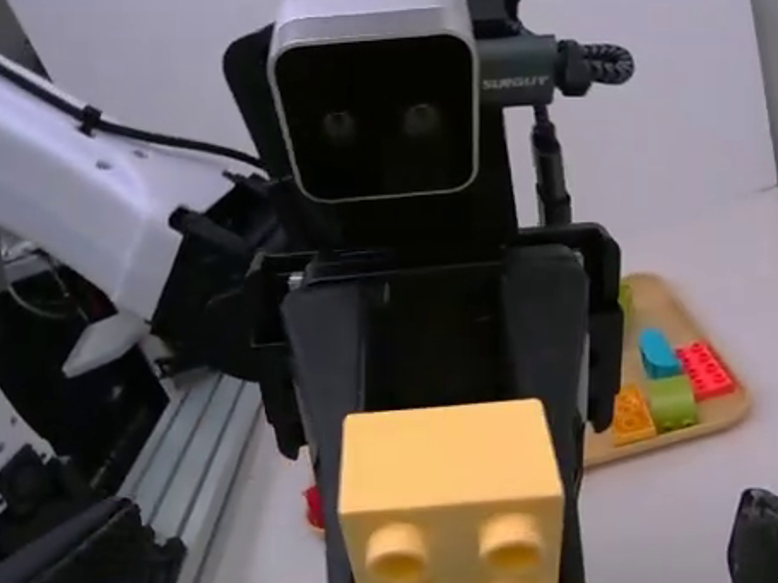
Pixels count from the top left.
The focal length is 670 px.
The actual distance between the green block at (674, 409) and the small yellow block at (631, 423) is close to 34 mm.
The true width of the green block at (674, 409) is 33 mm.
